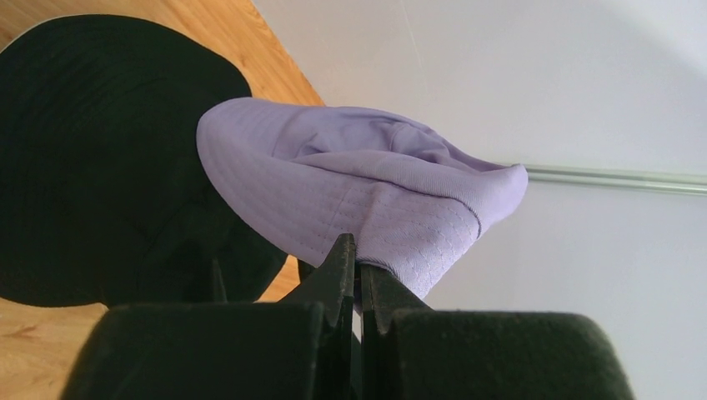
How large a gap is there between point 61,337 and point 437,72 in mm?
610

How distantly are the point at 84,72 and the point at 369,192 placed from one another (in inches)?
7.98

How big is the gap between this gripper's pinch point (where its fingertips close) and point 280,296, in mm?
602

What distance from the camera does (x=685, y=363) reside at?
2.001 ft

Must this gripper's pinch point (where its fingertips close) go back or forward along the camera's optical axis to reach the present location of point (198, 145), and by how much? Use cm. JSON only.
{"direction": "forward", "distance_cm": 8.1}

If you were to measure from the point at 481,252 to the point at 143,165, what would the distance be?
714 mm

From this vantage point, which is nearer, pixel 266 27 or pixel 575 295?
pixel 266 27

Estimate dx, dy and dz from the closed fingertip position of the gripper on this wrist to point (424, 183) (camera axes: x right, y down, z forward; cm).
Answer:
(2.8, -2.7, 0.2)

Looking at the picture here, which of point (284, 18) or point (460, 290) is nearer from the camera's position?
point (284, 18)

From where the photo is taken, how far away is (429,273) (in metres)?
0.128

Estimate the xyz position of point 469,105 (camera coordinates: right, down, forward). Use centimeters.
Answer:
(20.2, -18.1, 66.2)

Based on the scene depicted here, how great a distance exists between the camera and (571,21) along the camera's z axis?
0.449 meters

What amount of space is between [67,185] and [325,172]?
16.3 cm

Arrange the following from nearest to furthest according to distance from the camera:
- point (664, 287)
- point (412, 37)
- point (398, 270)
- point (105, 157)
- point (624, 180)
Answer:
point (398, 270) < point (105, 157) < point (412, 37) < point (664, 287) < point (624, 180)

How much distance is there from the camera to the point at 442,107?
686mm

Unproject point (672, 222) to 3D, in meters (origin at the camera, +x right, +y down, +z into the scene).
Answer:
(0.604, 0.037, 0.687)

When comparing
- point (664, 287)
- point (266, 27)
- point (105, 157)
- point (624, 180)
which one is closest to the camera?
point (105, 157)

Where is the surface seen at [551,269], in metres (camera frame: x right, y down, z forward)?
(0.394, 0.136, 0.736)

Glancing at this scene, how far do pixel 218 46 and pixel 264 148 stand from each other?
380mm

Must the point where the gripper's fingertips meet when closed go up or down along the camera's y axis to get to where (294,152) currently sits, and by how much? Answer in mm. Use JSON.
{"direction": "up", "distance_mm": 46}

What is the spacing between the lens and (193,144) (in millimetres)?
245

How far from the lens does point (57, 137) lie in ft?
0.699

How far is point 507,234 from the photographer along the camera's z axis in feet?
2.599

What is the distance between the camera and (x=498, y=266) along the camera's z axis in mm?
775

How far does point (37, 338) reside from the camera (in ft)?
1.138

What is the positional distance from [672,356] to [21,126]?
0.903m

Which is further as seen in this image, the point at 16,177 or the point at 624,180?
the point at 624,180
